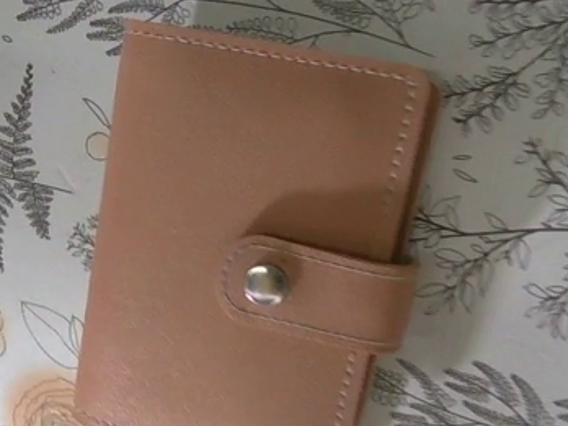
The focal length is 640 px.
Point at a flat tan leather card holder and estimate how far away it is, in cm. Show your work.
Pixel: (216, 165)
Edges: (97, 236), (416, 279)
Span in the image = √((416 - 97)² + (279 - 236)²) = 322 px
True span ≈ 7.6 cm
Distance from the camera = focal length × true span / span in the image = 640 × 7.6 / 322 = 15.1 cm
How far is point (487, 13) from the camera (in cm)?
14.6
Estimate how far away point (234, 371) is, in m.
0.154
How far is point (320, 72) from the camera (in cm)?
13.8
